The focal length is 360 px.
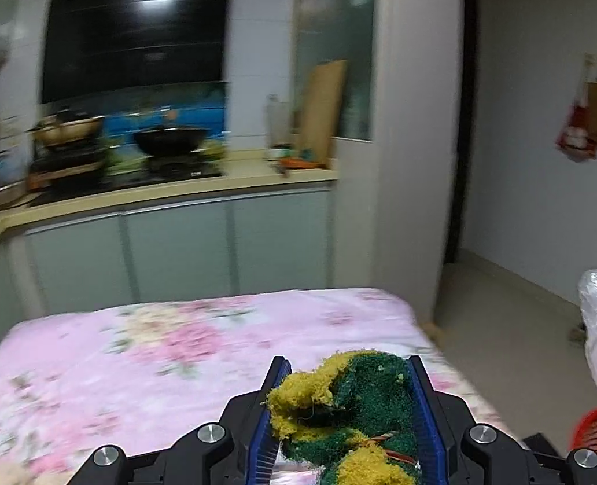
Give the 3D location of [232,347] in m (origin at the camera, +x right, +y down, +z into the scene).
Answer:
(-0.086, 0.132, 0.440)

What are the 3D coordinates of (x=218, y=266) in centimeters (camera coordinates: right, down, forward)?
(-28.1, 8.0, 122.8)

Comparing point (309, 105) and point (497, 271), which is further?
point (497, 271)

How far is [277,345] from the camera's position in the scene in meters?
0.444

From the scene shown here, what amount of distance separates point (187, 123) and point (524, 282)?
2184 millimetres

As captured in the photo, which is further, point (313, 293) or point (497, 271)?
point (497, 271)

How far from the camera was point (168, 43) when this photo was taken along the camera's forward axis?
1.293 metres

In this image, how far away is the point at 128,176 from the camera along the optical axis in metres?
1.274

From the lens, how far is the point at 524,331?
155.6cm

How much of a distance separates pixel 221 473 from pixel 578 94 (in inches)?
88.48

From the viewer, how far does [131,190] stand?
3.492 ft

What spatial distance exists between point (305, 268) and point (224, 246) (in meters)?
0.329

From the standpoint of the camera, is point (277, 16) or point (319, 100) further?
point (277, 16)

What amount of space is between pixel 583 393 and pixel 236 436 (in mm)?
1674

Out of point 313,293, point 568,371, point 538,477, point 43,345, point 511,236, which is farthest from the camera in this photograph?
point 511,236

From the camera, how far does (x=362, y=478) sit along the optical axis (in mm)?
69

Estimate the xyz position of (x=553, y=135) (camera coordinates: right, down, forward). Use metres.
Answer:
(1.456, -0.679, 1.638)

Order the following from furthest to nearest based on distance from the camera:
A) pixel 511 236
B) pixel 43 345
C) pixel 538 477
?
pixel 511 236, pixel 43 345, pixel 538 477

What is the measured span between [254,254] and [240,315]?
0.768m

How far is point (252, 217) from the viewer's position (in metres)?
1.222

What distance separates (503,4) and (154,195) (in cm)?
239.9

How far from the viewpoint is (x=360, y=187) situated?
1.132 meters

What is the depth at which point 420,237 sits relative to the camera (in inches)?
46.19
